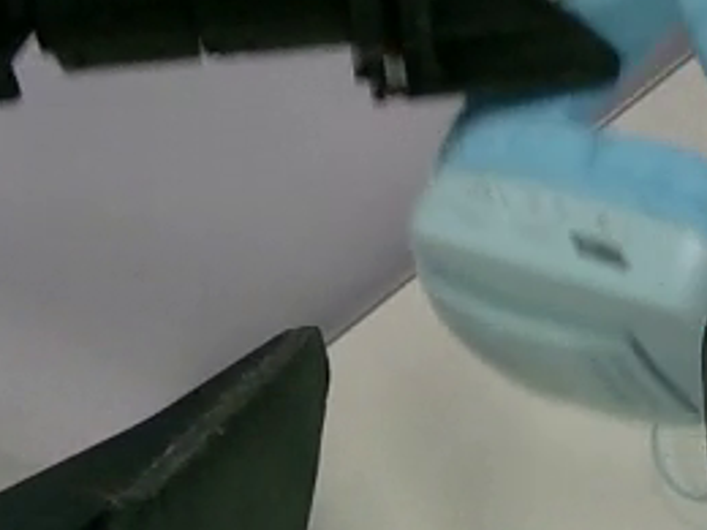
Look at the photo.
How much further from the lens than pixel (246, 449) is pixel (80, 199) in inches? 28.7 in
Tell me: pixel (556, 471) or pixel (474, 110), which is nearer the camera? pixel (474, 110)
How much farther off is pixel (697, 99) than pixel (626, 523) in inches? 9.1 in
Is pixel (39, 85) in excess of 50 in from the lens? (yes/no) no
